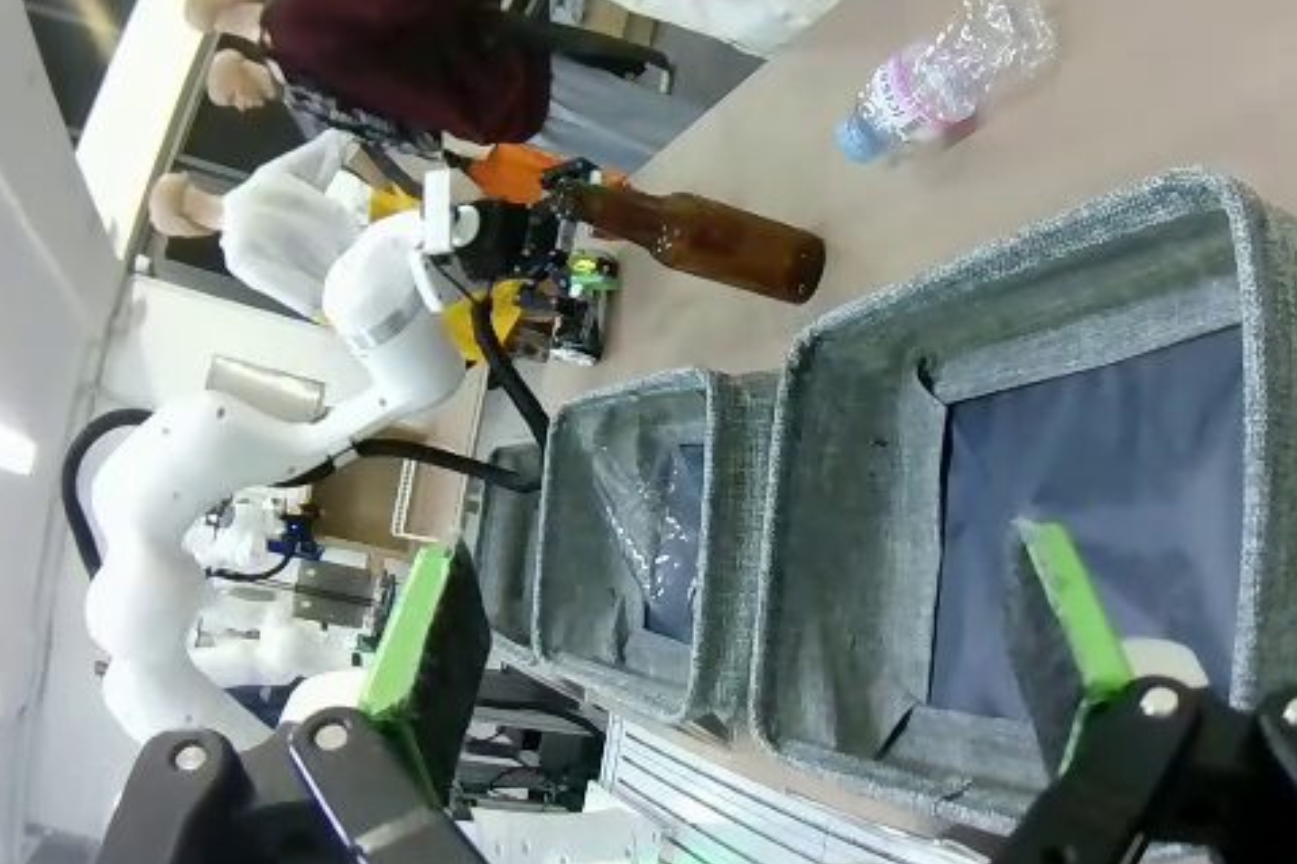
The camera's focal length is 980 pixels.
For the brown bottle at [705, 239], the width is 5 centimetres.
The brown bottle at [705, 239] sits 66 centimetres from the camera.
